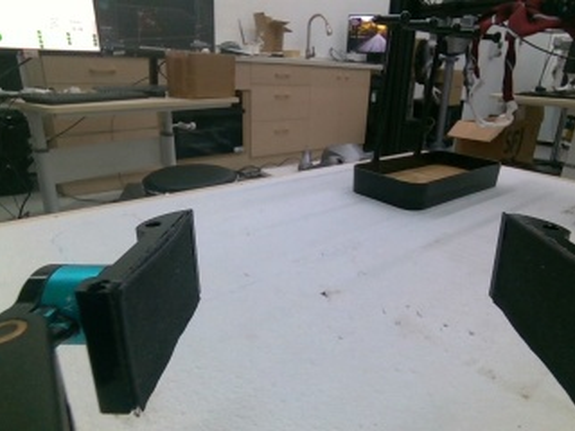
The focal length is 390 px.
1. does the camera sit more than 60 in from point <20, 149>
yes
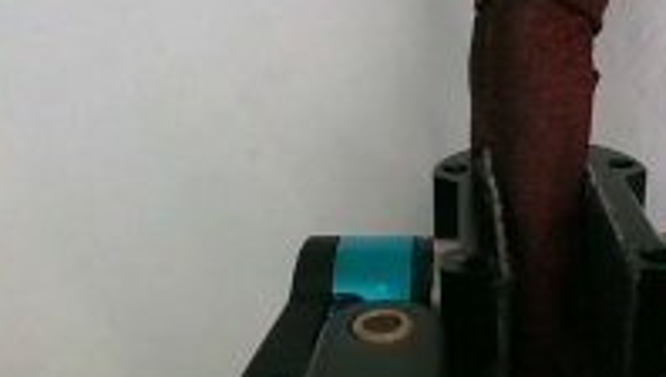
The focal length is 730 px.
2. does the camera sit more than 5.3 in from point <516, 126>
no
